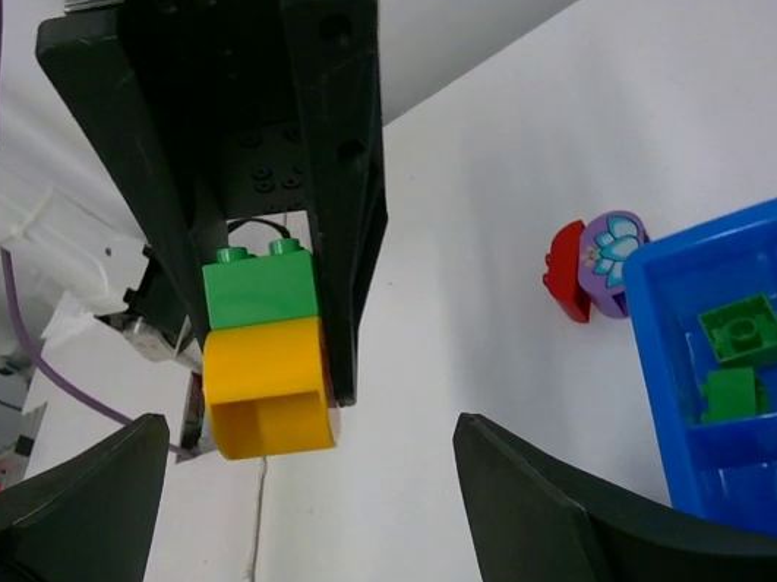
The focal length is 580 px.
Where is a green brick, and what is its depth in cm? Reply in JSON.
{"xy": [735, 395], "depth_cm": 27.4}
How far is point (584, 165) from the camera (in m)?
0.442
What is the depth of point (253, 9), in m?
0.146
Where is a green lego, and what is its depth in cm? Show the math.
Position in the image: (249, 290)
Endpoints: (205, 290), (313, 275)
Apparent size = sqrt((313 - 205)^2 + (290 - 275)^2) = 109 px
Physical size: about 3.2 cm
Distance = focal length * physical size / apparent size = 580 * 3.2 / 109 = 17.0 cm
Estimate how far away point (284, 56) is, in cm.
15.9
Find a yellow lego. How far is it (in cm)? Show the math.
Position in the image: (267, 388)
Endpoints: (259, 325), (278, 454)
Apparent size = sqrt((278 - 259)^2 + (454 - 325)^2) = 130 px
Physical size: about 3.7 cm
Distance = focal length * physical size / apparent size = 580 * 3.7 / 130 = 16.5 cm
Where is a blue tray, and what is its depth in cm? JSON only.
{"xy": [722, 465], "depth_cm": 28.8}
